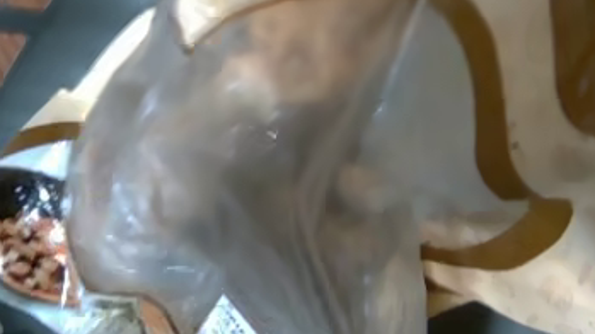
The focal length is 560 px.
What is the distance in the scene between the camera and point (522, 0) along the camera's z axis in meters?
0.10

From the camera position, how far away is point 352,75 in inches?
4.29

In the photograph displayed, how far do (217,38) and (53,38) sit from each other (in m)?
0.07

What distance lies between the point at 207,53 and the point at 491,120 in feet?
0.20

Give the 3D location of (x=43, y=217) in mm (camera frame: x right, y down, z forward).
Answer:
(-70, 14, 156)

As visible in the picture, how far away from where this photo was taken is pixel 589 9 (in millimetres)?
100

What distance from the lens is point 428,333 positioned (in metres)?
0.14

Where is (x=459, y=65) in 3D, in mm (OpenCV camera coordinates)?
(32, -20, 109)

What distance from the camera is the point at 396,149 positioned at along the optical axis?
4.46 inches

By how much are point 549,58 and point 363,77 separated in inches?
1.42

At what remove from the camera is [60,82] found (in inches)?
6.79

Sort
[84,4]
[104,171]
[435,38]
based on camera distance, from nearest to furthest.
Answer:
[435,38] < [104,171] < [84,4]

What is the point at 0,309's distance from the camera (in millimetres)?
212

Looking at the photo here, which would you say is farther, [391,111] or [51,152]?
[51,152]

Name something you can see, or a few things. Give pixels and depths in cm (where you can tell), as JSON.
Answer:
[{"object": "smaller nut packet", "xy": [24, 249], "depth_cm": 15.6}, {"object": "clear crumpled bag", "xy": [263, 222]}]

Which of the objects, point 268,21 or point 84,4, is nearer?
point 268,21

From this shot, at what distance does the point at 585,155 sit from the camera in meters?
0.10

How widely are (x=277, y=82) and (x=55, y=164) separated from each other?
7.8cm
